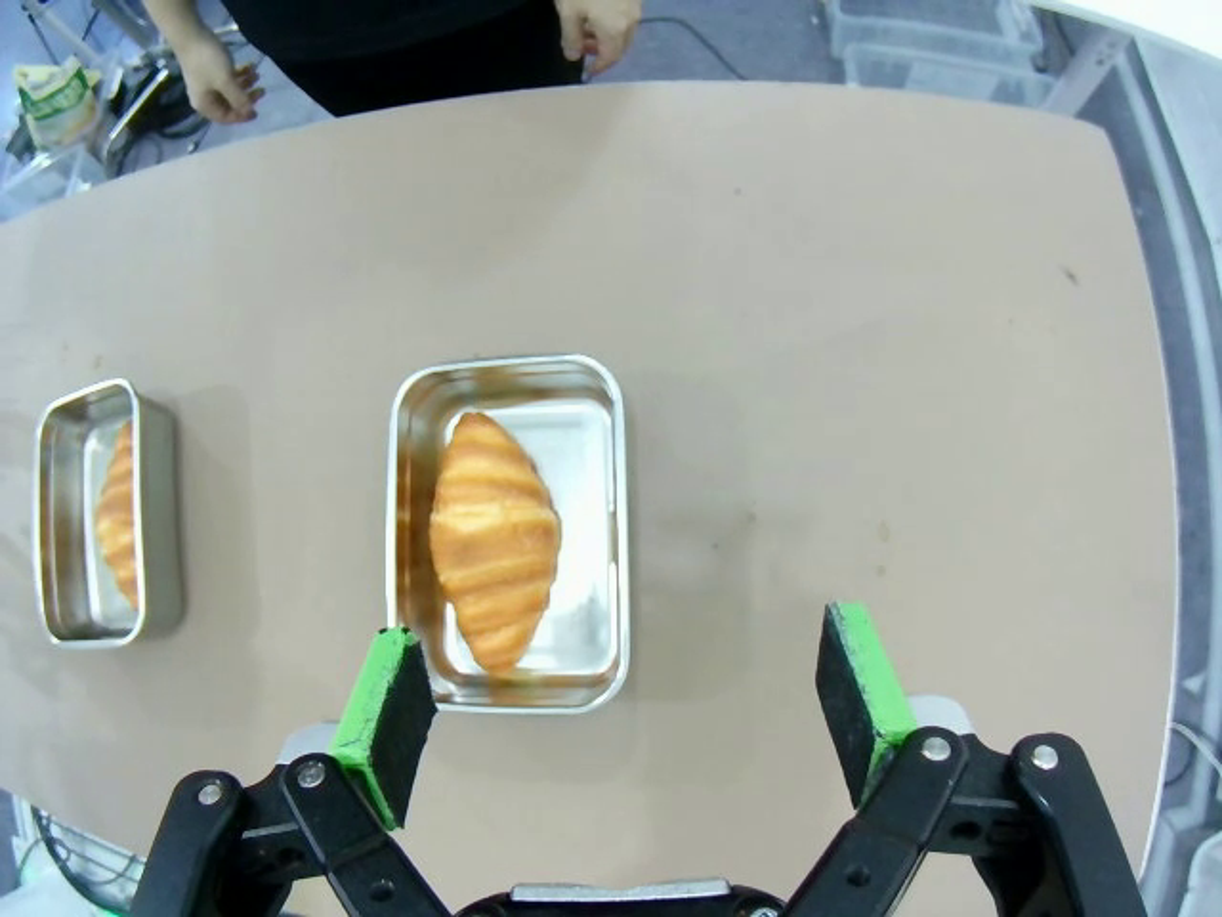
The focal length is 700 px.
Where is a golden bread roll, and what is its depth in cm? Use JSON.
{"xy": [493, 526], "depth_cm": 35.7}
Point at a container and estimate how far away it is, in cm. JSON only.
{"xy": [86, 612], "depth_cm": 43.0}
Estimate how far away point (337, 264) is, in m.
0.445
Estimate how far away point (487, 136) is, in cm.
44.4
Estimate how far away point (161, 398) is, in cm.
45.2
